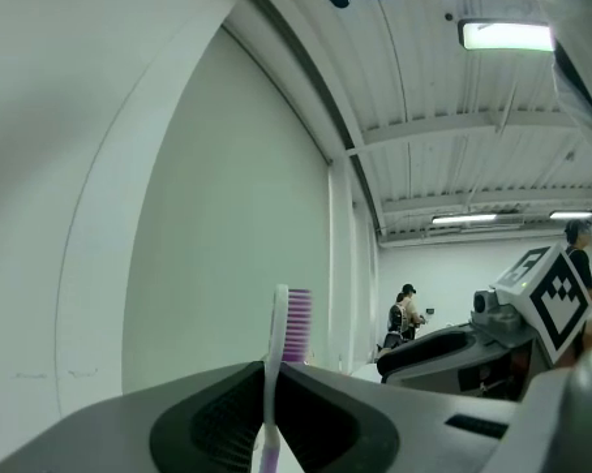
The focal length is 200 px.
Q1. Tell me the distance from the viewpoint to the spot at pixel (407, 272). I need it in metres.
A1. ~4.010 metres

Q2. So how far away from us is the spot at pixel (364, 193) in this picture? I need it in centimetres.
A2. ~285.6 centimetres

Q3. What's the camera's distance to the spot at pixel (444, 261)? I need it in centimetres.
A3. ~378.5 centimetres

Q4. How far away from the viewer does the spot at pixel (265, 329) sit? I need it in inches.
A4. ~29.1 inches

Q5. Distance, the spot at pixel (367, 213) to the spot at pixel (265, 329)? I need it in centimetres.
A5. ~265.1 centimetres

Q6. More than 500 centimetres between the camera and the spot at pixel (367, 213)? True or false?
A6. False

